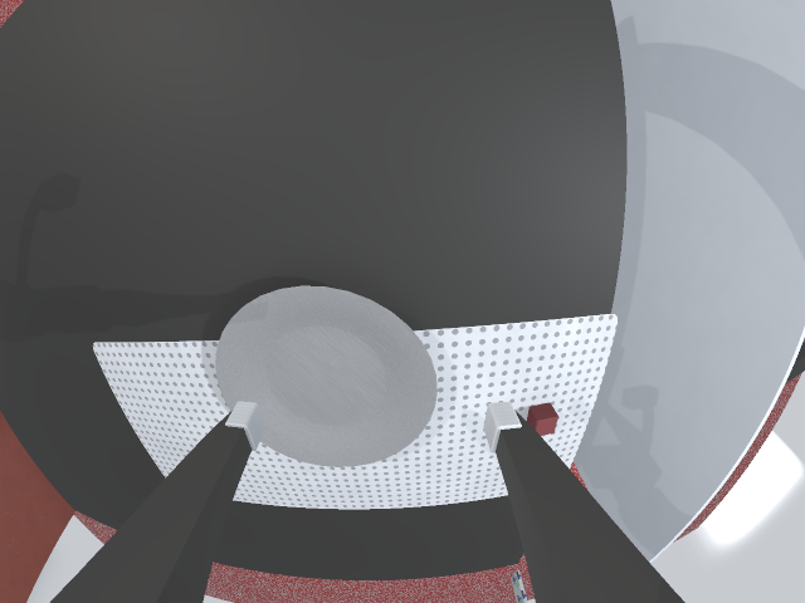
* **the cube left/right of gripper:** right
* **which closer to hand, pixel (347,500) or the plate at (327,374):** plate
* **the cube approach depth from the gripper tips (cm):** 12.0
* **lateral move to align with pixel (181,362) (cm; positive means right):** -20.6
